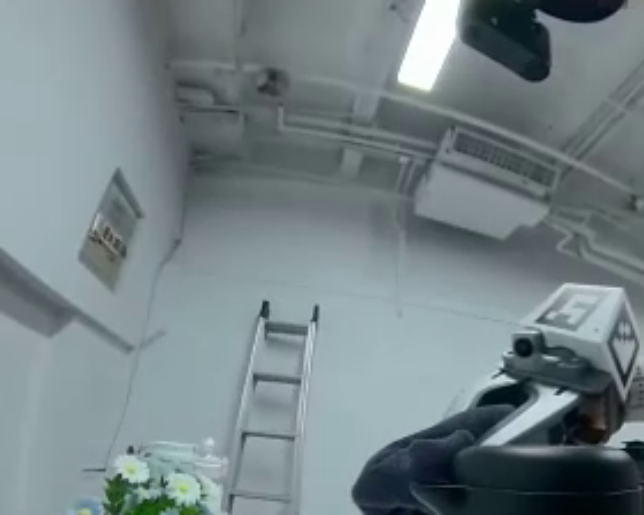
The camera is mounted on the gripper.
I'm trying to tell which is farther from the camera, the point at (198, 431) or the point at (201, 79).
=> The point at (201, 79).
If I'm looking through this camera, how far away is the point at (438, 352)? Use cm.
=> 244 centimeters.
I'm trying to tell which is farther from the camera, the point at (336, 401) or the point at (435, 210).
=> The point at (435, 210).
